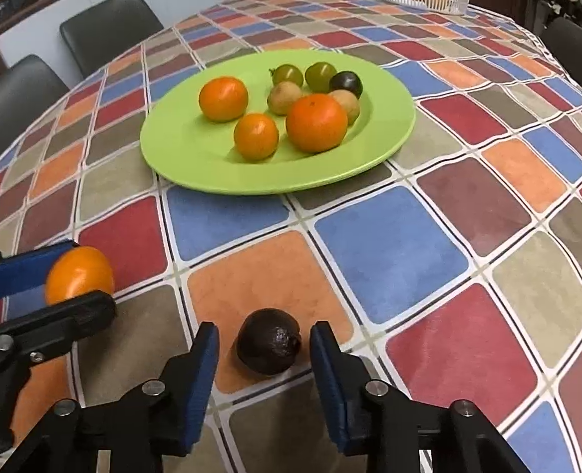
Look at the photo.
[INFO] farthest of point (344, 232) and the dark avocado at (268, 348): Point (344, 232).
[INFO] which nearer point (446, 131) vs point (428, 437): Point (428, 437).
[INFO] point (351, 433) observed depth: 6.4 centimeters.
